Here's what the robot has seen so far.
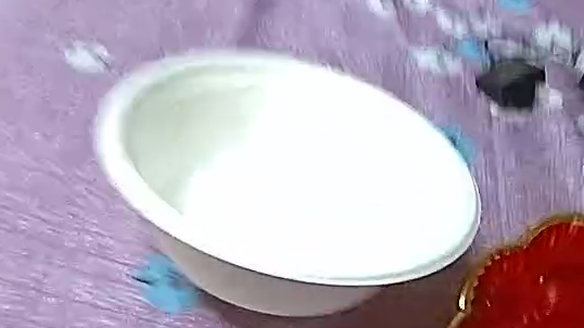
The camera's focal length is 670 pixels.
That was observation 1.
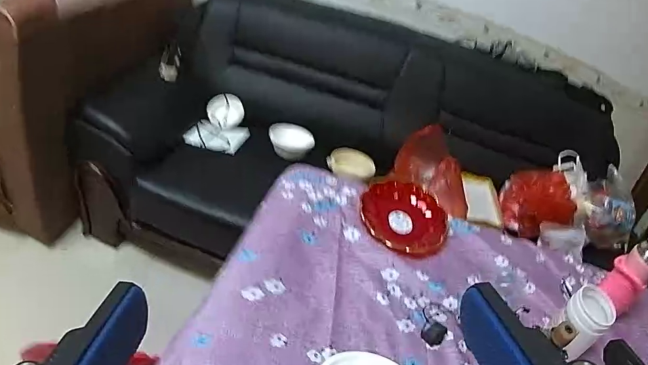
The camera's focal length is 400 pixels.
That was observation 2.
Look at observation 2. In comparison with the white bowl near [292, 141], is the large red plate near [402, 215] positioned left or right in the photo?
right
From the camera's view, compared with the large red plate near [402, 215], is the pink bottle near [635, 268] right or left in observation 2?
right
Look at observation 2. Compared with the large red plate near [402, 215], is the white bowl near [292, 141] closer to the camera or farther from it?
farther
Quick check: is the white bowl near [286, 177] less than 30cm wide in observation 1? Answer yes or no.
yes
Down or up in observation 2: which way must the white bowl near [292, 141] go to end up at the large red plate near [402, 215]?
down
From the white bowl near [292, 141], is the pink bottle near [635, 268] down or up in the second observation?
down
